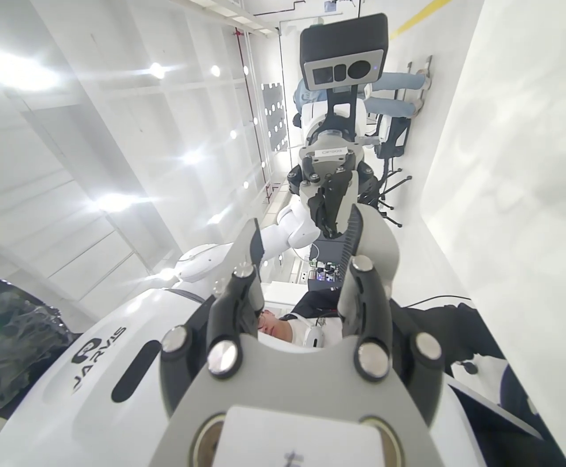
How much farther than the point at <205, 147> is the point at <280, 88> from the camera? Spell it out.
One hundred thirty-five centimetres
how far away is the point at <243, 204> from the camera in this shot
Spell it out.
Five hundred ninety-four centimetres
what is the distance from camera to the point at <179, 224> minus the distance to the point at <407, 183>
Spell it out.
Two hundred two centimetres
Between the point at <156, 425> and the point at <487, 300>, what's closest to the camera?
The point at <156, 425>
